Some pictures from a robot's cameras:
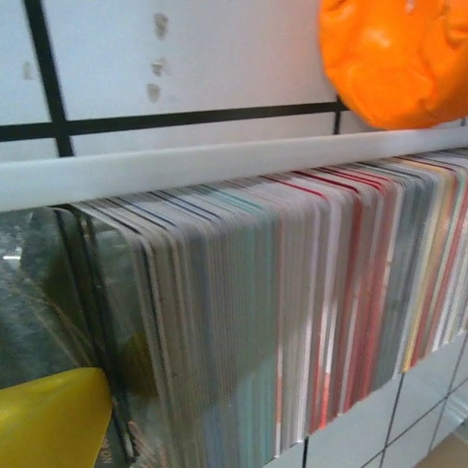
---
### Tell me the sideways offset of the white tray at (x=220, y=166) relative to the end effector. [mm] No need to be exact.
Approximately 18 mm to the left.

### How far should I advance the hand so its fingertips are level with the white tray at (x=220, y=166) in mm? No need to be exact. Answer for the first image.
Looks like 18 mm.

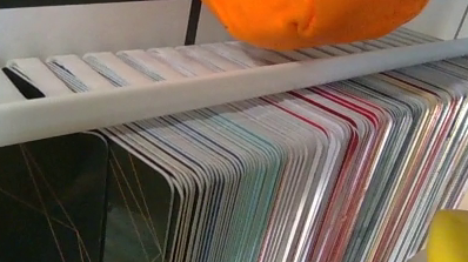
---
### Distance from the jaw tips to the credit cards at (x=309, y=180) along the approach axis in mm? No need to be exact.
14 mm more.

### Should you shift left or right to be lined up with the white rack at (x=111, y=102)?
Should be left.

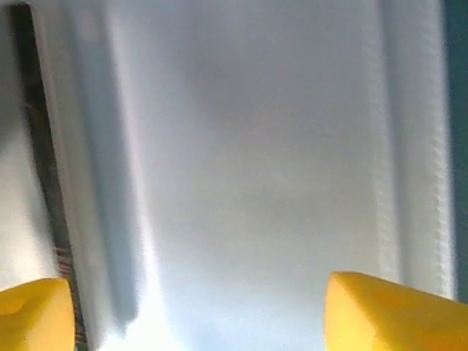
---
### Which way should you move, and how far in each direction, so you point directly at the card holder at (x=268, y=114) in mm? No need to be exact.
13 mm to the right and 26 mm up.

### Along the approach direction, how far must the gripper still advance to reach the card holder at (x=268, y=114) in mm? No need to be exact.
Something like 22 mm.

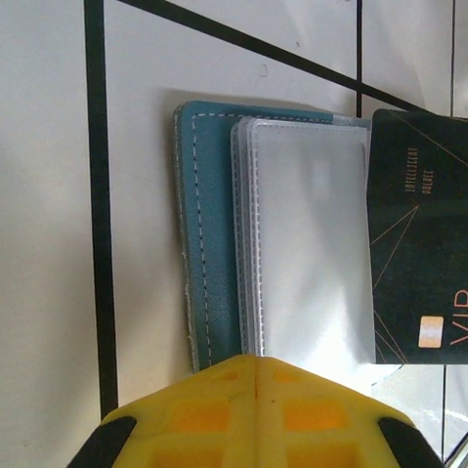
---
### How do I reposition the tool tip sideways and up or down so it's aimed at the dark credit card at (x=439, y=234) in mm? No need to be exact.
Shift it 64 mm to the right and 15 mm up.

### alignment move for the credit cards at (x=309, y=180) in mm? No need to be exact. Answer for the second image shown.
Needs 24 mm to the right and 3 mm up to point at the credit cards at (x=309, y=180).

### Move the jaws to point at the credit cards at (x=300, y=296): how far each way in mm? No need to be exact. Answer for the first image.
Adjust 0 mm to the right and 18 mm up.

